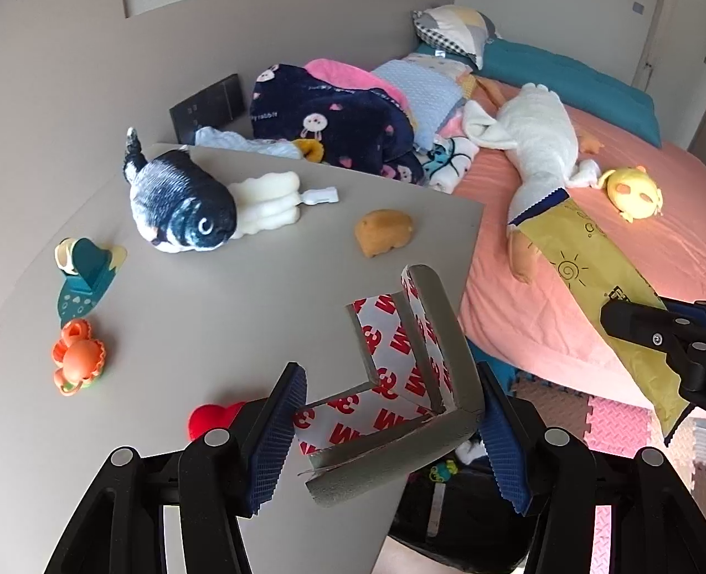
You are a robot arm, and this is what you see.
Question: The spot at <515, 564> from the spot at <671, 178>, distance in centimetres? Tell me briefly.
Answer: About 157 centimeters, straight-line.

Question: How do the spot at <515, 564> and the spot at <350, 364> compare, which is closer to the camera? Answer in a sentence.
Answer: That's the spot at <350, 364>.

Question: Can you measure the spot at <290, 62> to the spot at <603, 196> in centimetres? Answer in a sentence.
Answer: It comes to 95 centimeters.

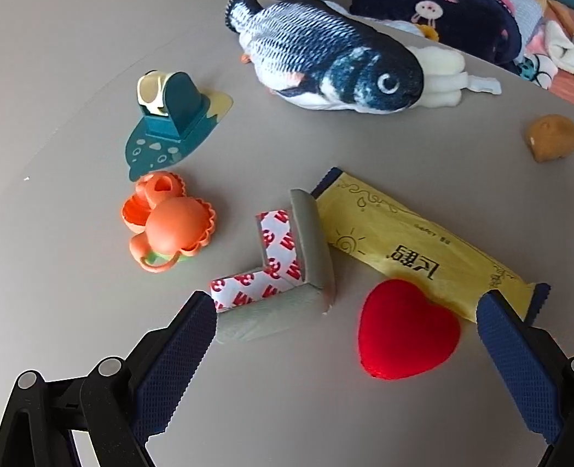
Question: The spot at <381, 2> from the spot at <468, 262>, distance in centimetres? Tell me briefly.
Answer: About 48 centimeters, straight-line.

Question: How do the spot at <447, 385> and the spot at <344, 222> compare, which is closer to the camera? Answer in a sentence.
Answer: That's the spot at <447, 385>.

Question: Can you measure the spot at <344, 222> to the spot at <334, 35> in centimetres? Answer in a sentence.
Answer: It comes to 12 centimeters.

